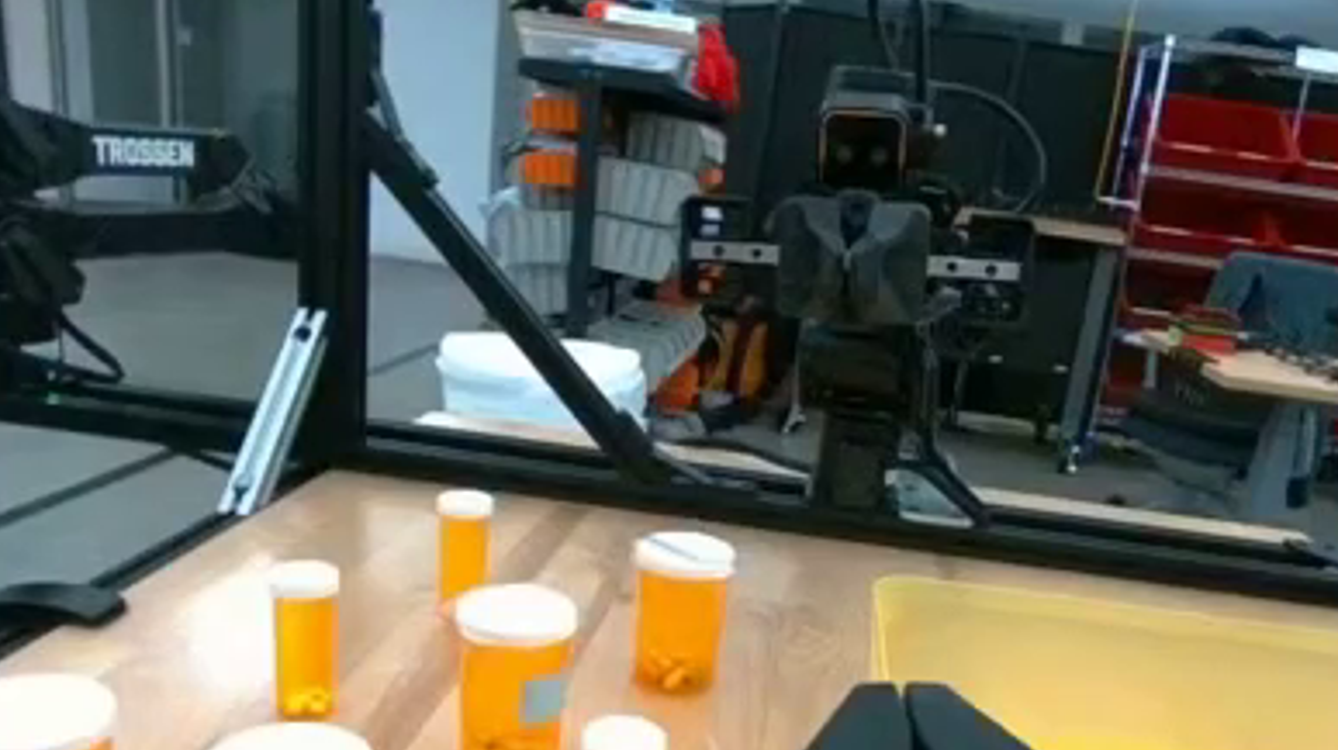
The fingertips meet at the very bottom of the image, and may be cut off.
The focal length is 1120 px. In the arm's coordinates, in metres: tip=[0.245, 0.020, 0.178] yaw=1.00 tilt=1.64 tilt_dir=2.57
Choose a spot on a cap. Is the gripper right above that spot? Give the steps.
Cap: at (15, 720)
Going straight down, the gripper lands: below the image
Offset right in the image: about -0.216 m
Offset up in the image: about 0.187 m
Image right, in the arm's axes = (cos(yaw), sin(yaw)) = (cos(1.00), sin(1.00)) = (0.540, 0.841)
Image up, in the arm's axes = (-sin(yaw), cos(yaw)) = (-0.841, 0.540)
Move = offset right * image right + offset up * image up = -0.216 * (0.540, 0.841) + 0.187 * (-0.841, 0.540) = (-0.274, -0.081) m
New position = tip + move = (0.245, 0.020) + (-0.274, -0.081) = (-0.029, -0.061) m
Distance to move = sqrt((-0.274)^2 + (-0.081)^2) = 0.286 m
Lined up (within 0.02 m)? 0.286 >= 0.02, so no
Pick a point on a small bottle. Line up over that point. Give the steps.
Small bottle: at (624, 741)
Going straight down, the gripper lands: below the image
Offset right in the image: about -0.048 m
Offset up in the image: about 0.222 m
Image right, in the arm's axes = (cos(yaw), sin(yaw)) = (cos(1.00), sin(1.00)) = (0.540, 0.841)
Image up, in the arm's axes = (-sin(yaw), cos(yaw)) = (-0.841, 0.540)
Move = offset right * image right + offset up * image up = -0.048 * (0.540, 0.841) + 0.222 * (-0.841, 0.540) = (-0.213, 0.080) m
New position = tip + move = (0.245, 0.020) + (-0.213, 0.080) = (0.032, 0.100) m
Distance to move = sqrt((-0.213)^2 + 0.080^2) = 0.228 m
Already lined up (within 0.02 m)? 0.228 >= 0.02, so no
